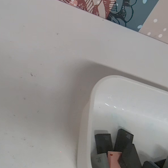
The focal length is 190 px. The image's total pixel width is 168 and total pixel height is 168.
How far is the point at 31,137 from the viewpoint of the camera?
260 millimetres

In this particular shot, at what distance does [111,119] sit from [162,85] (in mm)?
157

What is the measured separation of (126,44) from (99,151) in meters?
0.23

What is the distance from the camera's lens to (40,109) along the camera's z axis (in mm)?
286

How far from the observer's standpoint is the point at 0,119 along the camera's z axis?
0.838 ft

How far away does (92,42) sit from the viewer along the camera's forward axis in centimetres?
39.4

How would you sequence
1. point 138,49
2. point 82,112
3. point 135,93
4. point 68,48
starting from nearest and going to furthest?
1. point 82,112
2. point 135,93
3. point 68,48
4. point 138,49

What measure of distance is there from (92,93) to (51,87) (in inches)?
3.34

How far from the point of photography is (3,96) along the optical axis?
27.2 cm

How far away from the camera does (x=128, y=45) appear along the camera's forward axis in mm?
433

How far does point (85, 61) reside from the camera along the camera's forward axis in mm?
364

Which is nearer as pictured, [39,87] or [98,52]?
[39,87]

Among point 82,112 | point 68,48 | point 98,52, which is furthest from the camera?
point 98,52

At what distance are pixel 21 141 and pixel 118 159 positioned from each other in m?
0.14

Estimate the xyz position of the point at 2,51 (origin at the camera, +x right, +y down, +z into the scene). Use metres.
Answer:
(-0.135, -0.050, 0.307)

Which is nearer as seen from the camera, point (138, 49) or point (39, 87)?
point (39, 87)

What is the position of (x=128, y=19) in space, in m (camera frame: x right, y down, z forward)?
(0.102, -0.139, 0.485)

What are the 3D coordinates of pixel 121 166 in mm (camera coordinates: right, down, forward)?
(52, 113, 271)

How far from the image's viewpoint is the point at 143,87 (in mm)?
302

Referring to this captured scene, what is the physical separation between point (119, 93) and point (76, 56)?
106mm

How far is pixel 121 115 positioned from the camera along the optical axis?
33.6 cm

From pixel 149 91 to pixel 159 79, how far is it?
0.413 ft

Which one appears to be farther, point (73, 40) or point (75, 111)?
point (73, 40)
